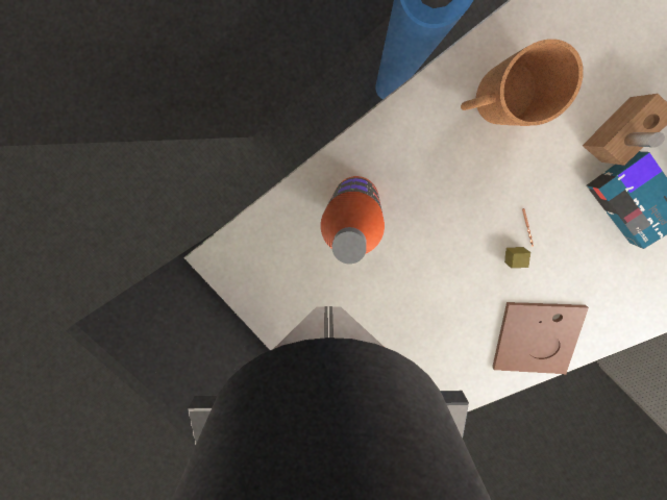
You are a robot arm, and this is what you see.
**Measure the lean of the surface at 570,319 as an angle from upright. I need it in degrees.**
90 deg

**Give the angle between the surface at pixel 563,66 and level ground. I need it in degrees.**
89 deg

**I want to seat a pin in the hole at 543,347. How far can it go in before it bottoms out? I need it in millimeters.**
3 mm

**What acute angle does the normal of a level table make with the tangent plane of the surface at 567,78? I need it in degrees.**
1 deg

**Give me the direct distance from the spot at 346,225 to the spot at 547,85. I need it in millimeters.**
302 mm

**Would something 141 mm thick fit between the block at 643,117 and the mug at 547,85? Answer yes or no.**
no

